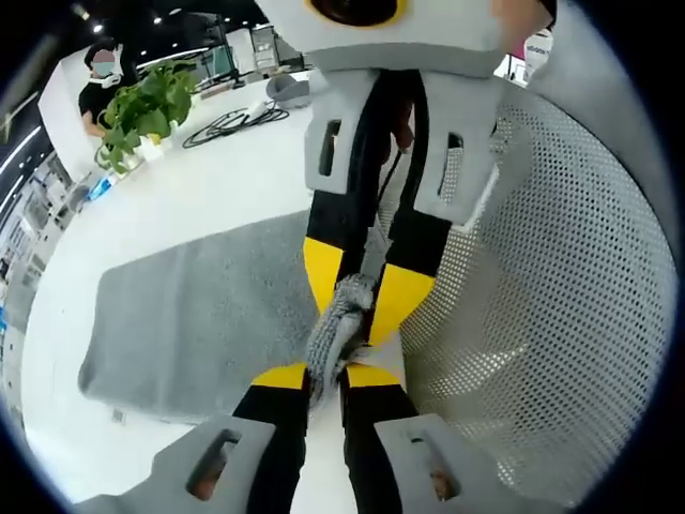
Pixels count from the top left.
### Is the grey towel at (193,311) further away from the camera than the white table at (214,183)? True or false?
False

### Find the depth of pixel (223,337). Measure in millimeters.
147 mm

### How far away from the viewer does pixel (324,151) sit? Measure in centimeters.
9.5 cm

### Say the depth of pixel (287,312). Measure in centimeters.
15.6 cm

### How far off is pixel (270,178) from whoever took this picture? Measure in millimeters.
293 mm

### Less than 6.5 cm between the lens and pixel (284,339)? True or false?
False

